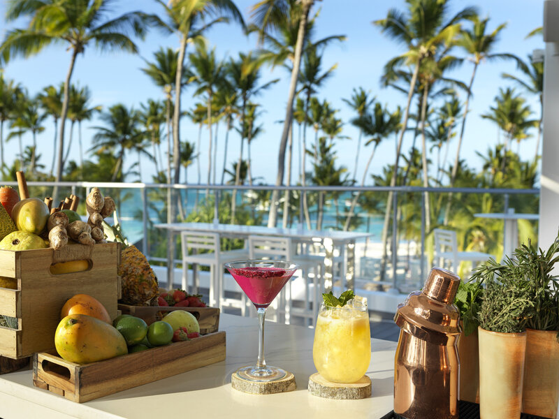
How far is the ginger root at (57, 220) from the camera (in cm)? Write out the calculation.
Edge pixels: (47, 223), (68, 218)
Physical span ≈ 3.7 cm
Span in pixels = √((68 − 47)² + (223 − 218)²) = 22 px
Focal length ≈ 560 px
Distance = focal length × physical span / span in pixels = 560 × 3.7 / 22 = 94.2 cm
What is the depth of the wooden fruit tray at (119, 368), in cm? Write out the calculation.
Edge pixels: (32, 380), (225, 357)
Physical span ≈ 30.6 cm
Span in pixels = √((225 − 32)² + (380 − 357)²) = 194 px
Distance = focal length × physical span / span in pixels = 560 × 30.6 / 194 = 88.3 cm
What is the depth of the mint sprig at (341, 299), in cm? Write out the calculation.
Edge pixels: (322, 297), (355, 295)
Physical span ≈ 4.9 cm
Span in pixels = √((355 − 322)² + (297 − 295)²) = 33 px
Distance = focal length × physical span / span in pixels = 560 × 4.9 / 33 = 83.2 cm
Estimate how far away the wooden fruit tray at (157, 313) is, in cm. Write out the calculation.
Edge pixels: (119, 313), (219, 316)
Physical span ≈ 19.8 cm
Span in pixels = √((219 − 119)² + (316 − 313)²) = 100 px
Distance = focal length × physical span / span in pixels = 560 × 19.8 / 100 = 110.9 cm
